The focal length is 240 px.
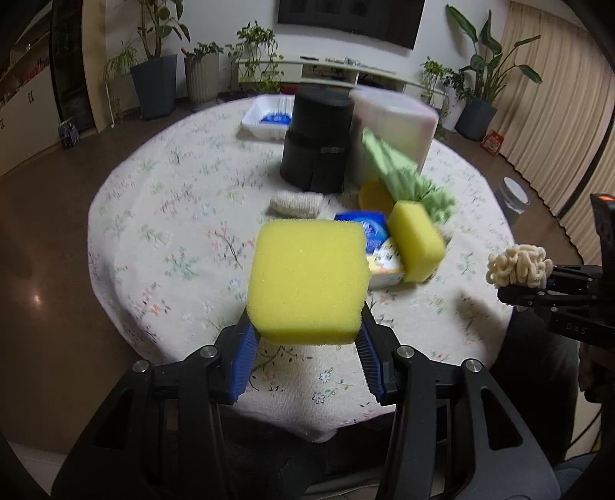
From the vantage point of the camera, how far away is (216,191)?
27.1cm

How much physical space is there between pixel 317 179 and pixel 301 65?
1806 millimetres

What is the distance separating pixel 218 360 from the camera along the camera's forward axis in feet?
0.234

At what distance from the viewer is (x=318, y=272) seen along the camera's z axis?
0.374ft

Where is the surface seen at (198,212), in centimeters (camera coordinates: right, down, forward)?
(-12.0, -3.7, 24.6)

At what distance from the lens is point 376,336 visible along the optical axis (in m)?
0.086

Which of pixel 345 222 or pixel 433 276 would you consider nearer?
pixel 345 222

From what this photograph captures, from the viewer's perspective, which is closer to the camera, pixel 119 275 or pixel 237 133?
pixel 119 275

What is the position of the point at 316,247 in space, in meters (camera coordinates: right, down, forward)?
(0.006, 0.001, 0.123)

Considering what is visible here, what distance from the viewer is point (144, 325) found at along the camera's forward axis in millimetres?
161

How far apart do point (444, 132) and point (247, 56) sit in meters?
2.020

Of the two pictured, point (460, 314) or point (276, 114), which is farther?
point (276, 114)

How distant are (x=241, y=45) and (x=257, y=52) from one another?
0.157 metres

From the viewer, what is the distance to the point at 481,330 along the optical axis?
0.610 feet

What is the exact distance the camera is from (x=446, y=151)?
46.2 centimetres

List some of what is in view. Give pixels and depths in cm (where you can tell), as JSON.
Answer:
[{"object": "yellow sponge", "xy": [308, 281], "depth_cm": 11.1}, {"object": "blue-and-white packet", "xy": [371, 231], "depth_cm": 22.0}, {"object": "white tray", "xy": [265, 115]}, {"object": "black cylinder", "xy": [317, 142], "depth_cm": 24.5}]

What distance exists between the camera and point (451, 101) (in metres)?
1.783

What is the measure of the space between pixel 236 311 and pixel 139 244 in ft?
0.440
